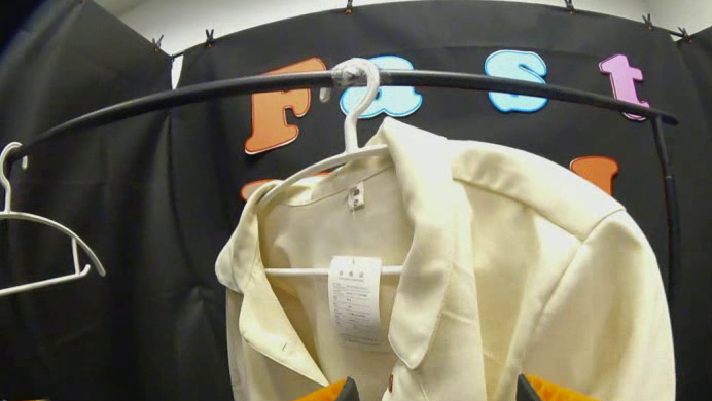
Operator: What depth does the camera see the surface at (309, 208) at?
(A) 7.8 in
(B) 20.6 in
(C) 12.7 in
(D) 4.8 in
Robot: (C)
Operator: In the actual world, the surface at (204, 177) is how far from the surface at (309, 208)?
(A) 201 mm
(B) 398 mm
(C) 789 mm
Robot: (C)
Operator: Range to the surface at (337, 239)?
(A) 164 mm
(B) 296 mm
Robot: (B)
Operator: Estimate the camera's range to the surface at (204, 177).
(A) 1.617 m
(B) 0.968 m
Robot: (B)
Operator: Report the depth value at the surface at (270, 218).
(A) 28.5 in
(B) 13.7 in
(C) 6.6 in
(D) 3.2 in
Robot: (B)
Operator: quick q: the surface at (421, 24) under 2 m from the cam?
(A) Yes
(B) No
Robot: (A)
